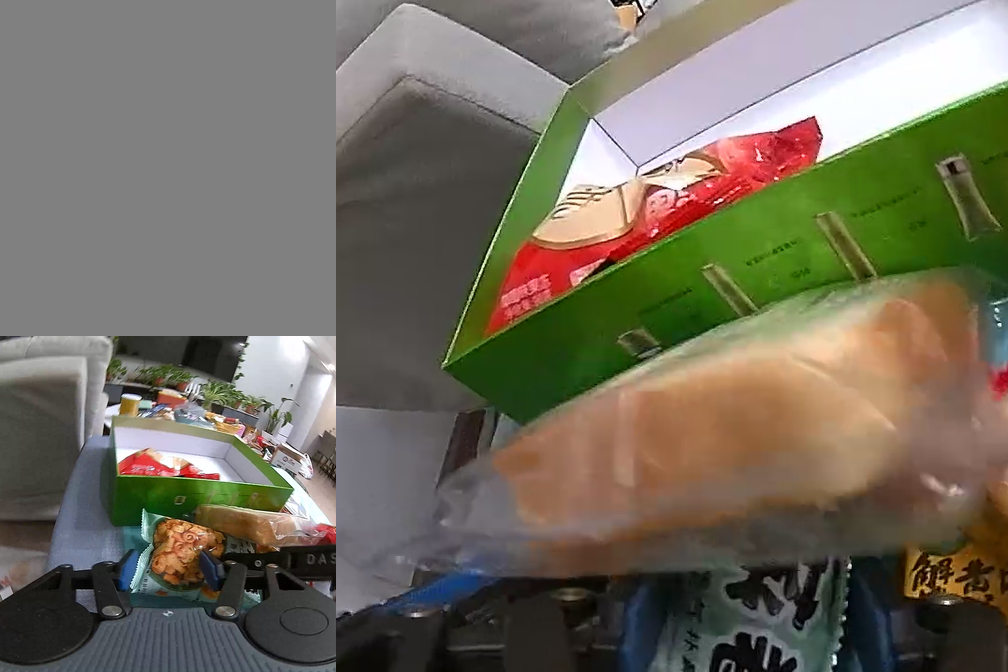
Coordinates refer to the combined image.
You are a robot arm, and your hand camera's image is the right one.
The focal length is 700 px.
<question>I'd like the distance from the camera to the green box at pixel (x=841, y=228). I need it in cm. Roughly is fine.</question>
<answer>Approximately 18 centimetres.</answer>
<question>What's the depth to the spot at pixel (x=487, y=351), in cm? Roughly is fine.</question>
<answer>Approximately 23 centimetres.</answer>
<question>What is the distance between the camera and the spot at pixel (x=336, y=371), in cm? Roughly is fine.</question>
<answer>Approximately 71 centimetres.</answer>
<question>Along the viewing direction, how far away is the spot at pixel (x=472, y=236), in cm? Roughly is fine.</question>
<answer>Approximately 54 centimetres.</answer>
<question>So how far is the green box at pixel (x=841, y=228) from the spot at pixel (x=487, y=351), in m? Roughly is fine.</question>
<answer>Approximately 0.13 metres.</answer>
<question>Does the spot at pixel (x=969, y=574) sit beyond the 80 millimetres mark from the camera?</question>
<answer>Yes.</answer>
